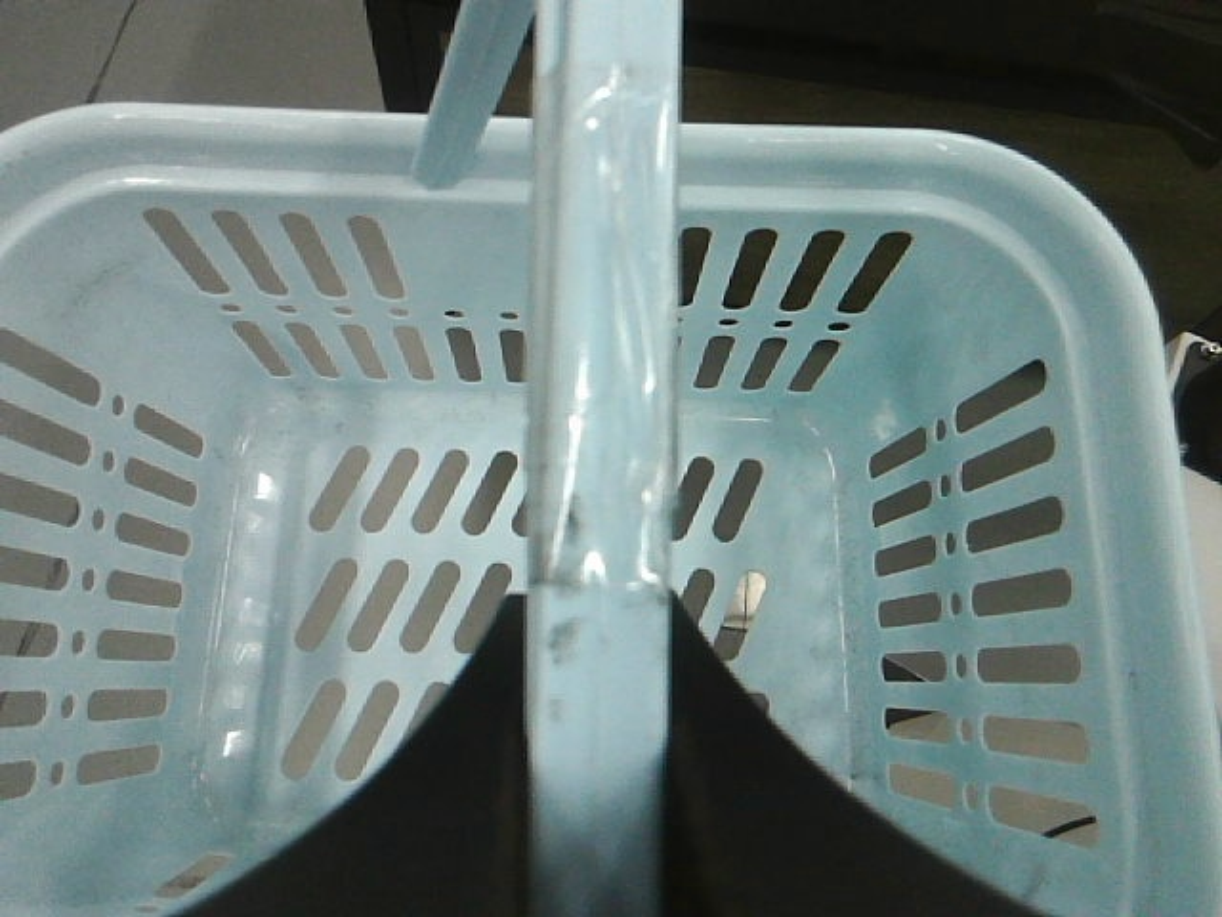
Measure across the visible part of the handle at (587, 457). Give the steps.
Actual size ≈ 1.5 cm
Edges: (528, 457), (673, 459)
Apparent size = √((673 − 528)² + (459 − 457)²) = 145 px
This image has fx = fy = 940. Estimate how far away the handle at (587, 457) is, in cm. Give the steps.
Distance = focal length × actual size ÷ apparent size = 940 × 1.5 ÷ 145 = 9.7 cm
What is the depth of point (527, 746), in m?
0.084
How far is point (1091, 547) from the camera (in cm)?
20.4
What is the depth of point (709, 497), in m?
0.341
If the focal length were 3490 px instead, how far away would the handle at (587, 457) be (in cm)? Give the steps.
Distance = focal length × actual size ÷ apparent size = 3490 × 1.5 ÷ 145 = 36.1 cm
